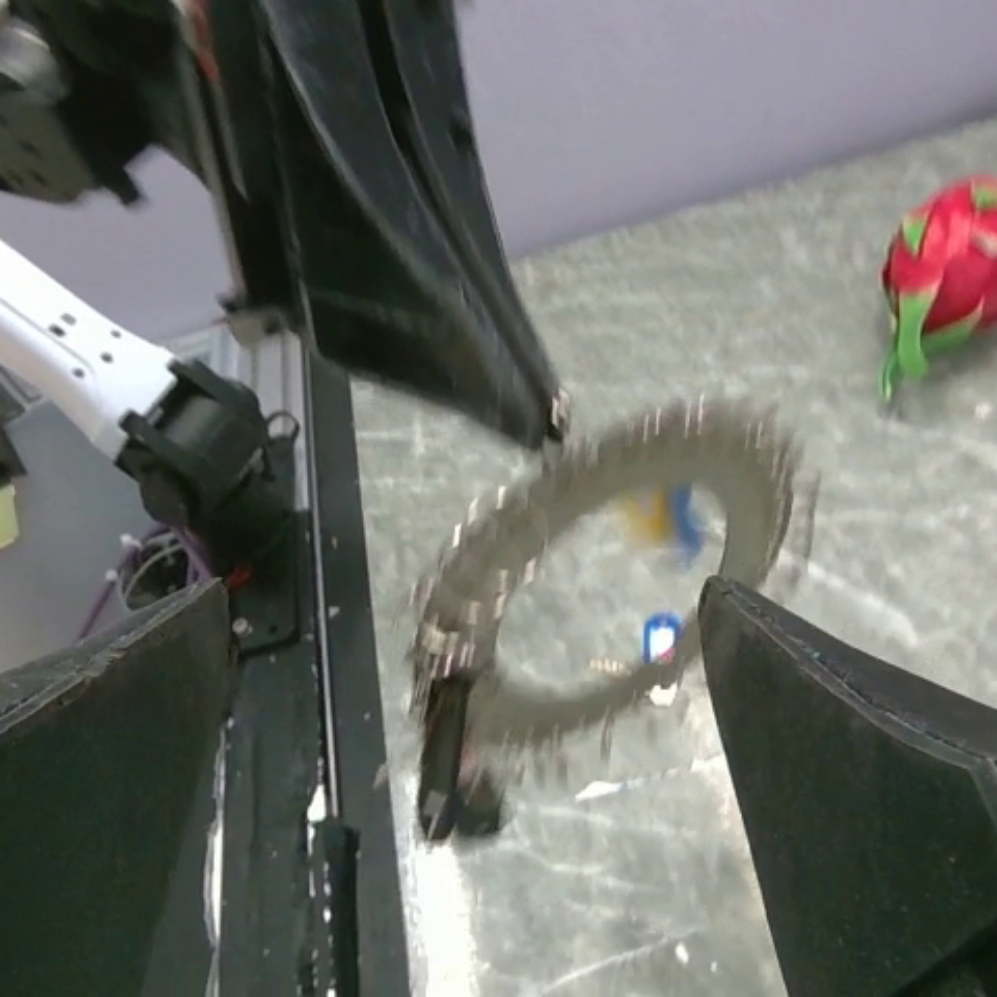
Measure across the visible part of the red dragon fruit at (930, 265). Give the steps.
Physical size ≈ 8.9 cm
Edges: (902, 226), (979, 332)
Size in the image = sqrt((979 - 902)^2 + (332 - 226)^2) = 131 px
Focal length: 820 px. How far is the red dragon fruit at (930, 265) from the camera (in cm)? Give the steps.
Distance = focal length * physical size / size in the image = 820 * 8.9 / 131 = 55.7 cm
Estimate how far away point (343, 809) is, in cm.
46.9
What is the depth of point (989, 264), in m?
0.53
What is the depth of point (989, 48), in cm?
74.5
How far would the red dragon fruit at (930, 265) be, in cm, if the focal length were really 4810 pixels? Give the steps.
Distance = focal length * physical size / size in the image = 4810 * 8.9 / 131 = 326.8 cm
